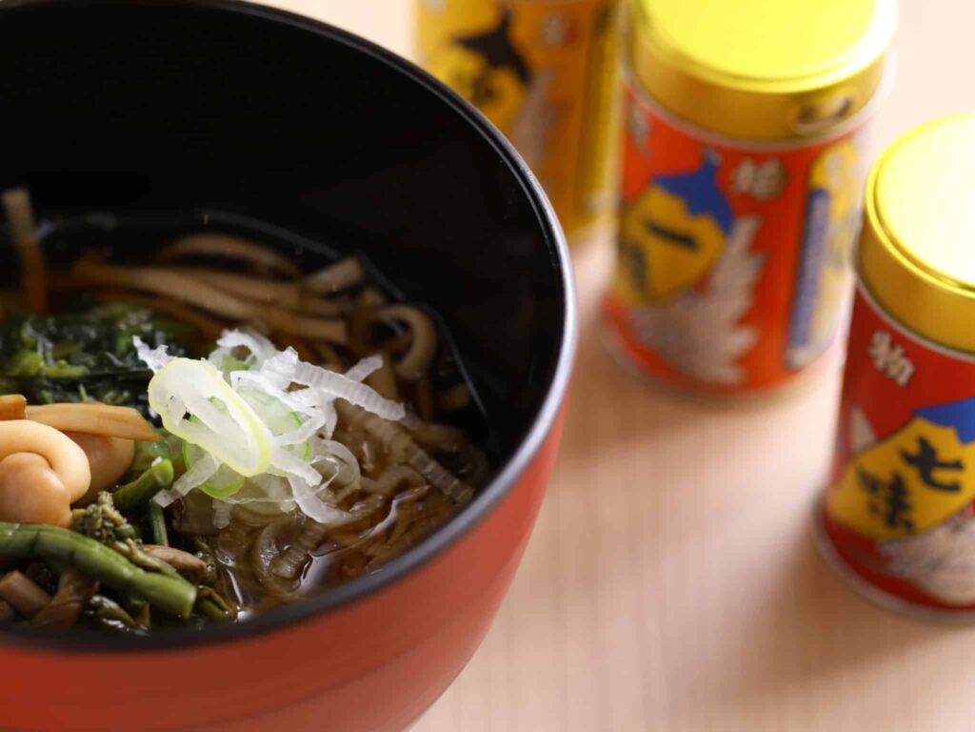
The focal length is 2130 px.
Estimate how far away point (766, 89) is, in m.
0.380
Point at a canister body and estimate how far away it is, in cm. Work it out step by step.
Location: (730, 249)
Opposite edges: (706, 393), (747, 140)
Apparent size = √((747 − 706)² + (393 − 140)²) = 256 px
Real size ≈ 4.9 cm
Depth = focal length × real size / apparent size = 2130 × 4.9 / 256 = 40.8 cm
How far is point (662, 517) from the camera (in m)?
0.405
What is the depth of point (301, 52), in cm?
35.5
